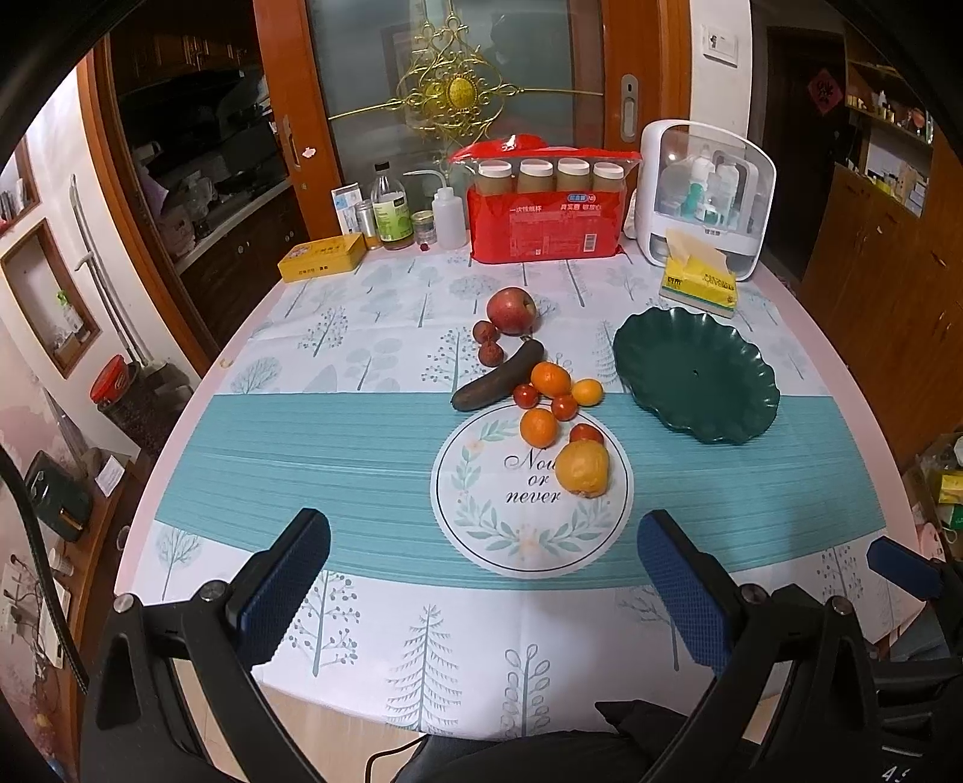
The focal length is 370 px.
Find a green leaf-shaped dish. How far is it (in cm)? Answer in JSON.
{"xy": [684, 365], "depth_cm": 43.5}
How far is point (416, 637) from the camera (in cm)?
26.8
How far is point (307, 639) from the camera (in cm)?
26.4
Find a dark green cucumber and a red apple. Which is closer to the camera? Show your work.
Dark green cucumber: pixel (496, 384), depth: about 41.3 cm
Red apple: pixel (513, 311), depth: about 46.7 cm
Depths: 41.3 < 46.7
Closer: dark green cucumber
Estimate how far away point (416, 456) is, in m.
0.390
